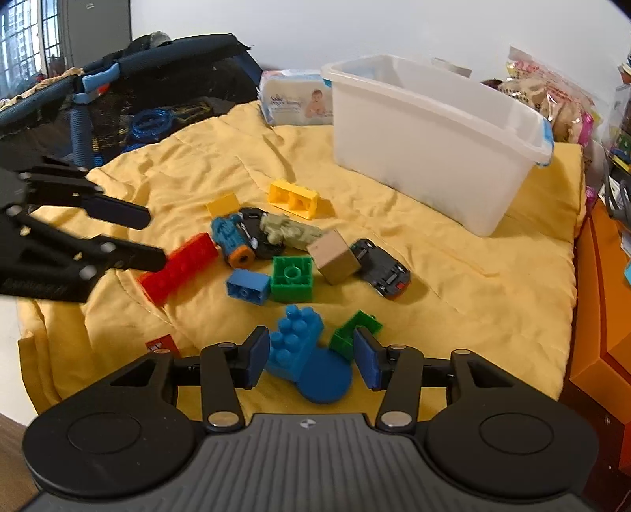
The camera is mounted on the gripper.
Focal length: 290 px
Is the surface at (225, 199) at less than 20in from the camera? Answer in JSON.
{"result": true}

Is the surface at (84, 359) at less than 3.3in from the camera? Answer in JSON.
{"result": false}

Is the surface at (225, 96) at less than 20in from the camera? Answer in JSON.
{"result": false}

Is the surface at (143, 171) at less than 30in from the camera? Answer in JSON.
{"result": true}

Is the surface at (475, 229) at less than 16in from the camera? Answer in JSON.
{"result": true}

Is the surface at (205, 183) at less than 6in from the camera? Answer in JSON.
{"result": false}

